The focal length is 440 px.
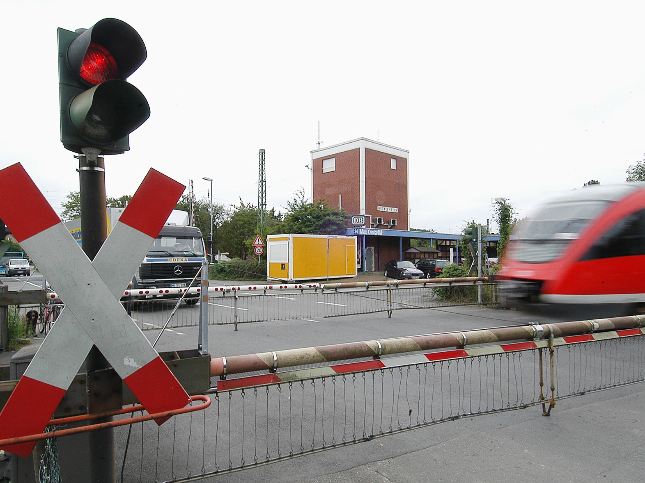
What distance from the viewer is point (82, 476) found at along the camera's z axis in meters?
2.57

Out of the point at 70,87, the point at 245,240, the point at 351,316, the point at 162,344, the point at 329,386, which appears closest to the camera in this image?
the point at 70,87

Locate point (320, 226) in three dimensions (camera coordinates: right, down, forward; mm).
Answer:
(-154, -1152, 34787)

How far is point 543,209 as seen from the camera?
36.4 ft

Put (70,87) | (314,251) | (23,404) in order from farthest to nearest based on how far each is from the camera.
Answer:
1. (314,251)
2. (70,87)
3. (23,404)

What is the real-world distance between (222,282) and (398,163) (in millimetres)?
23585

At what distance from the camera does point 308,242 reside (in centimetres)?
2708

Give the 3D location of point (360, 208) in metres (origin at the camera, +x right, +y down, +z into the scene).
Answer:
(3.61, -3.11, 41.80)

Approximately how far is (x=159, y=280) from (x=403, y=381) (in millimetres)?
11265

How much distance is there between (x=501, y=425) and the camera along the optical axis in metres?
4.47

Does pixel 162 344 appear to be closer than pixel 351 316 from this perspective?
Yes

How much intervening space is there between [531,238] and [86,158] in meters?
10.6

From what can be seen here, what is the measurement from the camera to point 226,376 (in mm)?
2996

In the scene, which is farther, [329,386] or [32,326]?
[32,326]

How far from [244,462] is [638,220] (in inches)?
391

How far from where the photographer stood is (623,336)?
4.77m

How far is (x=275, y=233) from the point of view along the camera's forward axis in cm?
3803

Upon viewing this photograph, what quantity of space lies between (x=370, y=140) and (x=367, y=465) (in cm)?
4065

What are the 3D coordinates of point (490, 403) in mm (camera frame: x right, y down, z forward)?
(1960, 1885, 5078)

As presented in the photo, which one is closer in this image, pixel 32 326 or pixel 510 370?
pixel 510 370

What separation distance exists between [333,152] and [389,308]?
3411 cm

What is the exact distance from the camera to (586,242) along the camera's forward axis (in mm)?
9326

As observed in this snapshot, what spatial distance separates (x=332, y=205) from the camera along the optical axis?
146 ft
